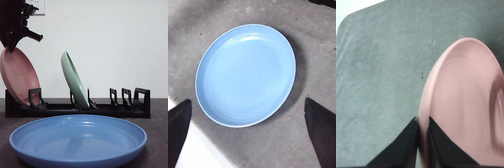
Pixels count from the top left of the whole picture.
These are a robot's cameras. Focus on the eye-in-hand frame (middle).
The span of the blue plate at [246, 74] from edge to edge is 0.197 metres.
